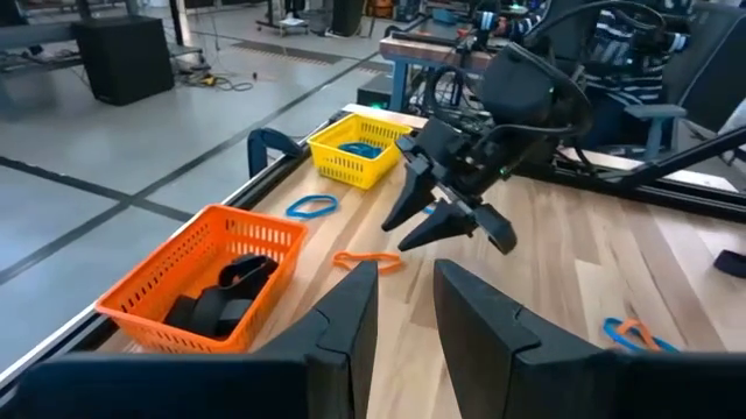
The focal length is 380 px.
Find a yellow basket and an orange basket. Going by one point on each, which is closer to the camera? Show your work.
Yellow basket: pixel (358, 170), depth ≈ 53.8 cm
Orange basket: pixel (229, 232), depth ≈ 40.1 cm
Comparison: 40.1 < 53.8
Closer: orange basket
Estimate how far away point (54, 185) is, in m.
2.021
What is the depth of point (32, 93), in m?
3.029
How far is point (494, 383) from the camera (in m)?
0.066
